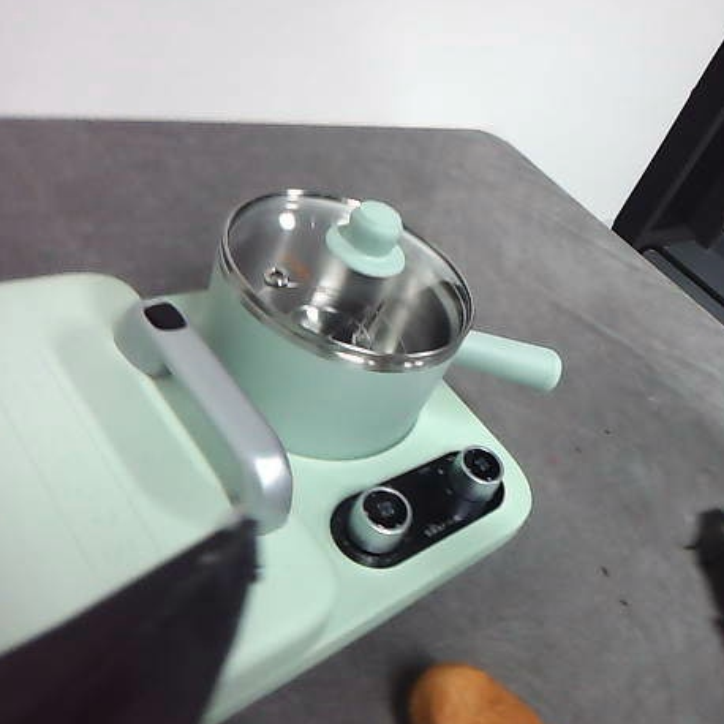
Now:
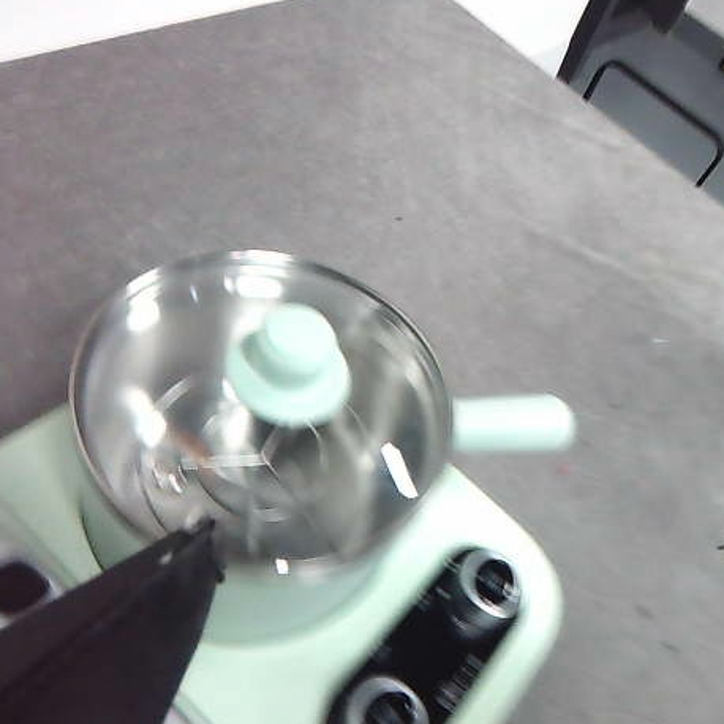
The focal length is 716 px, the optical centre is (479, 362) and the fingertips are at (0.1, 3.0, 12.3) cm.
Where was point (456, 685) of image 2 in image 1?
[440, 528]
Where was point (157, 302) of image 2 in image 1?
[289, 212]
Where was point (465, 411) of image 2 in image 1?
[475, 336]
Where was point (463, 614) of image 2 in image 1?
[453, 486]
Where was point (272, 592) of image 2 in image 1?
[324, 369]
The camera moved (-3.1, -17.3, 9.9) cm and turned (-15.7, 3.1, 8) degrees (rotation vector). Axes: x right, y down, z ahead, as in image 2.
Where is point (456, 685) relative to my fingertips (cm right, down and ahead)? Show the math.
In image 1: (440, 528)
Lens distortion: small
With the camera's turn undone = (440, 528) rotated by (15.7, -3.1, -8) degrees = (412, 336)
Disparity in y = 336 - 685 = -349 px
Pixels from centre = 336 - 362 = -26 px
Depth = (focal length * move down - pixels from centre * move ahead) / disparity = (716 * (-17.3) - (-26) * 9.9) / (-349) = (-12386.8 - (-257.4)) / (-349) = -12129.4 / (-349) = 34.8 cm
Right of the camera ≈ -1.1 cm
Down from the camera ≈ 15.5 cm
From the fingertips = (right, down, depth) - fingertips = (-1.1, 15.5, 34.8) - (0.1, 3.0, 12.3) = (-1.2, 12.5, 22.5) cm
Is that point where the fingertips would close? no
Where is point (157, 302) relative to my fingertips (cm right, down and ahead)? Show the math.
In image 1: (289, 212)
Lens distortion: small
With the camera's turn undone = (289, 212) rotated by (15.7, -3.1, -8) degrees = (190, 20)
Disparity in y = 20 - 302 = -282 px
Pixels from centre = 20 - 362 = -342 px
Depth = (focal length * move down - pixels from centre * move ahead) / disparity = (716 * (-17.3) - (-342) * 9.9) / (-282) = (-12386.8 - (-3385.8)) / (-282) = -9001 / (-282) = 31.9 cm
Right of the camera = (x - centre x) * depth / focal length = (157 - 479) * 31.9 / 716 = -14.3 cm
Down from the camera = (y - centre y) * depth / focal length = (302 - 362) * 31.9 / 716 = -2.7 cm
From the fingertips = (right, down, depth) - fingertips = (-14.3, -2.7, 31.9) - (0.1, 3.0, 12.3) = (-14.4, -5.7, 19.6) cm
Is that point where the fingertips would close? no
